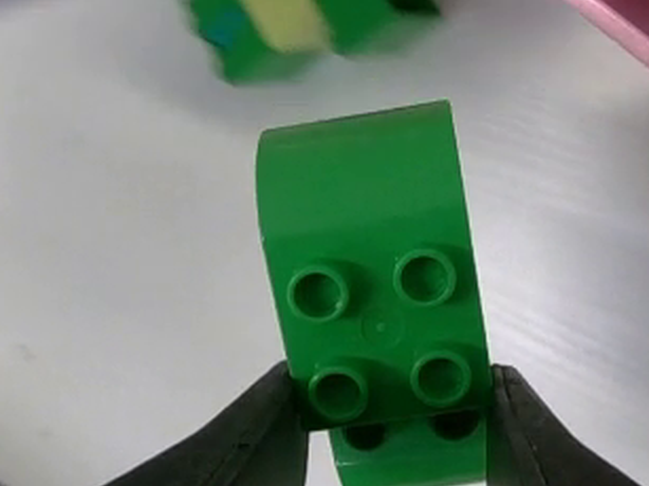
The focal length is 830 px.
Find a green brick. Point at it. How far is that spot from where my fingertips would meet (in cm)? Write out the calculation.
Where the fingertips would meet: at (396, 384), depth ≈ 14.9 cm
Green brick: at (364, 231), depth ≈ 12.5 cm
Forward = object depth - fingertip depth = 12.5 - 14.9 = -2.4 cm
Right of the fingertips ≈ -0.4 cm
Down from the fingertips ≈ -2.6 cm
Distance = sqrt(forward^2 + right^2 + down^2) = sqrt((-2.4)^2 + (-0.4)^2 + (-2.6)^2) = 3.6 cm
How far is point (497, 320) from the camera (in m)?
0.263
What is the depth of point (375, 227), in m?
0.125
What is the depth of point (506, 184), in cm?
25.0
